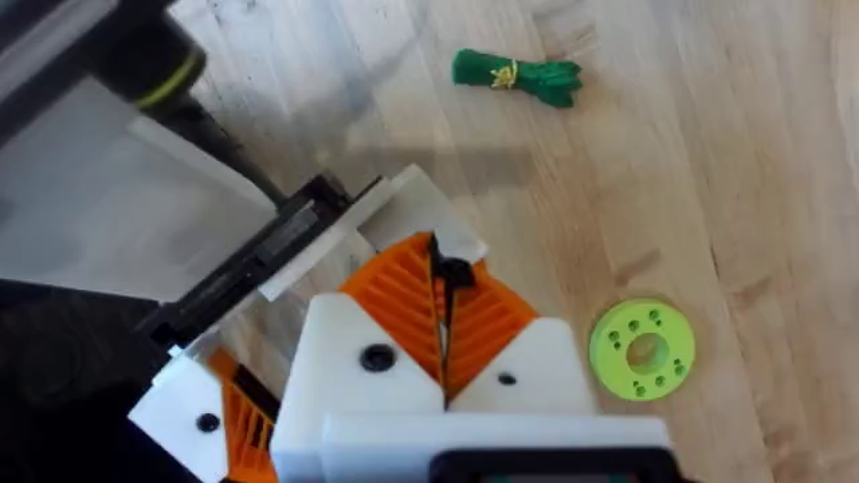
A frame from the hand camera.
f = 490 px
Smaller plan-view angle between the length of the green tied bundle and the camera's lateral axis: 4°
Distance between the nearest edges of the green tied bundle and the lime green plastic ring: 167 millimeters
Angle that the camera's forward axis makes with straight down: 11°
